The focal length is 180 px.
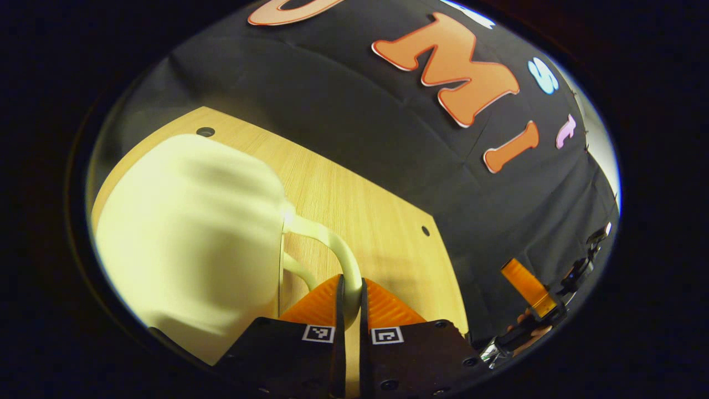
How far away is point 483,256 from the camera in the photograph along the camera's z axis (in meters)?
0.64

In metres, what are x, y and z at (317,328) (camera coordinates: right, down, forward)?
(-0.017, 0.067, 0.062)

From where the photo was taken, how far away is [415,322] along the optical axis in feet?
0.23

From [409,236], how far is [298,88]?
0.62 metres

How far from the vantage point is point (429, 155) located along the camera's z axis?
51.9 centimetres

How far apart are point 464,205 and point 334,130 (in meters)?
0.56

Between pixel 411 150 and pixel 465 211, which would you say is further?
pixel 465 211

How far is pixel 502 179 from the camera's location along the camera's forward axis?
19.20 inches

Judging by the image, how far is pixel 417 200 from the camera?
0.70m

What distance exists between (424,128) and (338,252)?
457 millimetres

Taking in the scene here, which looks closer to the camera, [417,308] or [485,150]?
[417,308]

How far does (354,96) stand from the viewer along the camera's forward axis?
357mm

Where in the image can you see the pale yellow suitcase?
(188, 238)

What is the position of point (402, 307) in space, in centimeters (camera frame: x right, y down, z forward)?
(3.0, 7.3, 8.9)

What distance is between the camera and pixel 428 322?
63mm

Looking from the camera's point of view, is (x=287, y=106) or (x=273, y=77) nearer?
(x=273, y=77)

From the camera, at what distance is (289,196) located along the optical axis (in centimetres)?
41.9

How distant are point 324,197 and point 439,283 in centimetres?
51.8
